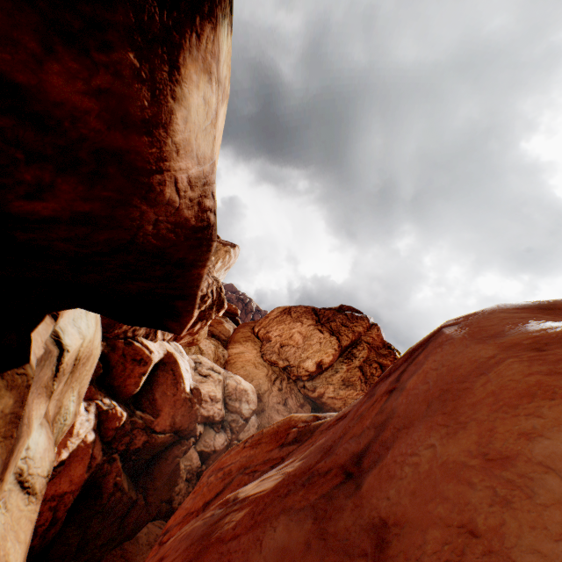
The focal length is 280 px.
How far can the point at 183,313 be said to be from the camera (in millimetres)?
3164

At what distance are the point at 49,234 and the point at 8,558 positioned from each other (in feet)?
11.2

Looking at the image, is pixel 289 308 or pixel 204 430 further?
pixel 289 308

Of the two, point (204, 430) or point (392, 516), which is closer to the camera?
point (392, 516)

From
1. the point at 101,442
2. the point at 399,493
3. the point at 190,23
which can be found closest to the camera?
the point at 190,23

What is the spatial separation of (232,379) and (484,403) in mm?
32841

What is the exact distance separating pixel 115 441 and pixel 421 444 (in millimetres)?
18309

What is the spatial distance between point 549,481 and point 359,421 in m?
3.28

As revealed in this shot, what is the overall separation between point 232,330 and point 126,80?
49.8 meters

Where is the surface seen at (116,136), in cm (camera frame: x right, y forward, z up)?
(-74, 127, 65)

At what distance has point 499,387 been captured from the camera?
7.54 ft

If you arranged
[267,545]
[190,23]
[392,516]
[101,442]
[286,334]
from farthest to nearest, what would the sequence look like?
[286,334] > [101,442] > [267,545] > [392,516] > [190,23]

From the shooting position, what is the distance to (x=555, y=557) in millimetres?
1192

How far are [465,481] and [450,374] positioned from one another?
5.19 ft

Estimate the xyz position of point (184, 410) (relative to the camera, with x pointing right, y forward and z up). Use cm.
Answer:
(-633, 1848, -852)

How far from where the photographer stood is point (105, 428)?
14992mm

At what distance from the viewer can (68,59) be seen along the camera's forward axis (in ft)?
3.54

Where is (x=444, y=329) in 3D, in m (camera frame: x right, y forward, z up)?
(2.66, 4.56, -0.79)

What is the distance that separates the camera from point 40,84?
109 centimetres

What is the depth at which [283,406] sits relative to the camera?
38.4 meters

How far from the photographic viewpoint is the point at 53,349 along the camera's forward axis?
3670 mm

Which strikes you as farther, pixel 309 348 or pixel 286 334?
pixel 286 334

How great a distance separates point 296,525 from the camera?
2689 mm
